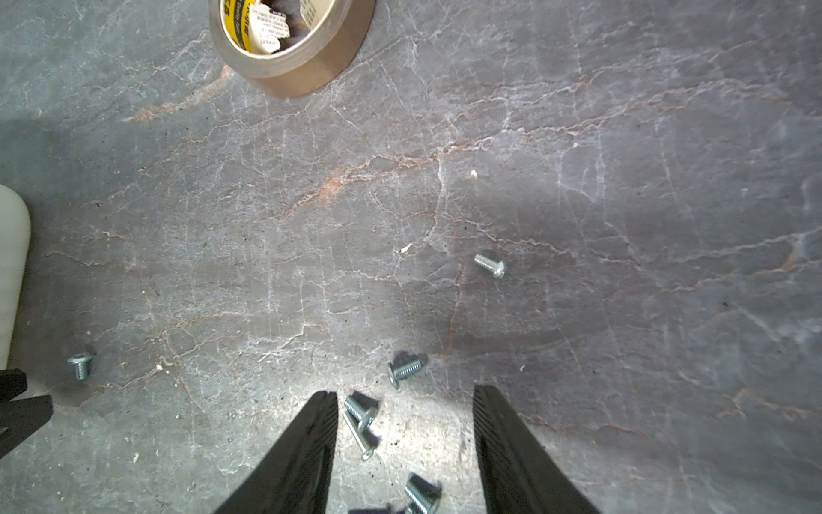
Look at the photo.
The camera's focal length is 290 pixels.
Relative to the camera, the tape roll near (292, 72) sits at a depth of 6.2 inches.
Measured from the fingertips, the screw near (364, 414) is 2.1 inches away.
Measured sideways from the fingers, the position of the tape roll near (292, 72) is 2.5 inches to the left.
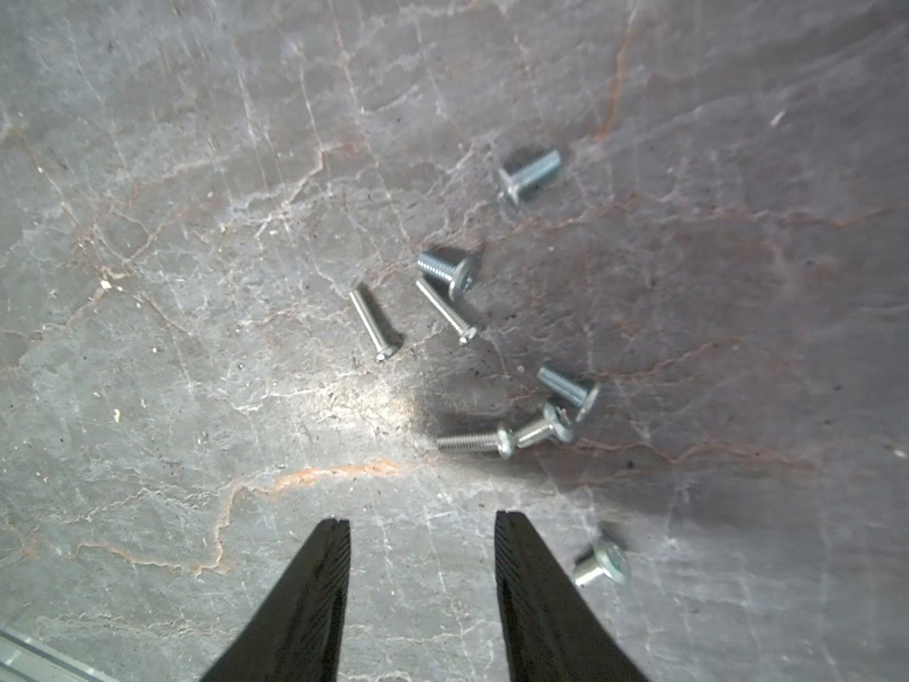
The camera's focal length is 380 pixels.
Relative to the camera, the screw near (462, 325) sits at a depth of 4.3 inches.
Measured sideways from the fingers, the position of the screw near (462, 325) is 0.4 inches to the right.
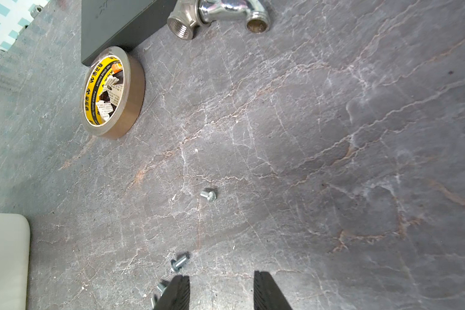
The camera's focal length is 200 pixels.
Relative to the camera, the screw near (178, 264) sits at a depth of 7.1 inches.
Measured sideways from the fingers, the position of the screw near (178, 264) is 1.6 inches to the left.
